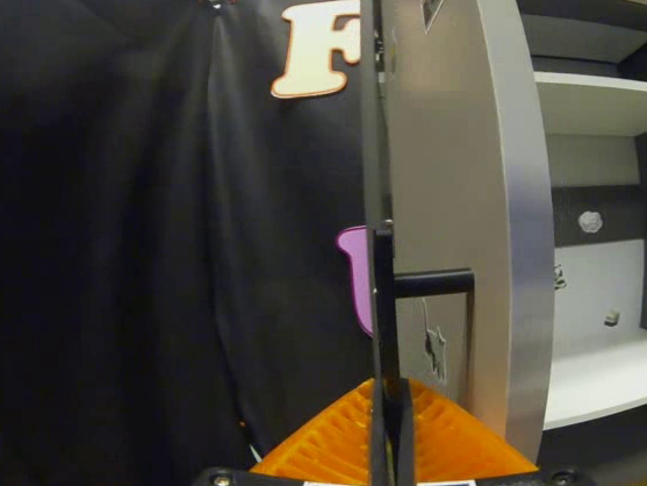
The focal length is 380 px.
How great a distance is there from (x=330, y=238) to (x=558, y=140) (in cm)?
27.1

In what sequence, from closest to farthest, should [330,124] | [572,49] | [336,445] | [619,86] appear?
1. [336,445]
2. [619,86]
3. [572,49]
4. [330,124]

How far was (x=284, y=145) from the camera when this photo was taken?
0.429 metres

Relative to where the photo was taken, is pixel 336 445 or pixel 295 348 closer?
pixel 336 445

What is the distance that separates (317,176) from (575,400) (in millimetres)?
361

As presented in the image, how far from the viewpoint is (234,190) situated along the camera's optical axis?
0.444 metres

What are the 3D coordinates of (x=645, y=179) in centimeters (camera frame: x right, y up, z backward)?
(28.8, 6.1, -23.9)

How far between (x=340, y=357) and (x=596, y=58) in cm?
46.9

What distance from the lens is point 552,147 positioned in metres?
0.264

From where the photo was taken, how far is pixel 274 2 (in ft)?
1.366

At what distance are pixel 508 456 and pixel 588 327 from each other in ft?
0.907

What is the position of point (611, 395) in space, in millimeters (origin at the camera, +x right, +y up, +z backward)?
(172, -116, -163)

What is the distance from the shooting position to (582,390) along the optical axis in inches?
7.26

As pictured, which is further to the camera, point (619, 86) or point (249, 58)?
point (249, 58)

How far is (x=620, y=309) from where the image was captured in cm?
26.3

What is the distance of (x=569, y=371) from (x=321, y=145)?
36.7cm

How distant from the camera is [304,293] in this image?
440mm

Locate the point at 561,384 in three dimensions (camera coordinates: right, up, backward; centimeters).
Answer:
(15.9, -11.8, -20.3)

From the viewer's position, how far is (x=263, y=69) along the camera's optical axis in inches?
16.79

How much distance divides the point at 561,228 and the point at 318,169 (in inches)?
10.76

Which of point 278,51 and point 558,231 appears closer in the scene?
point 558,231

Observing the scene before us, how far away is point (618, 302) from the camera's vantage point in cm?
26.3

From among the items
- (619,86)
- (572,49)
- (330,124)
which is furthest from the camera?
(330,124)
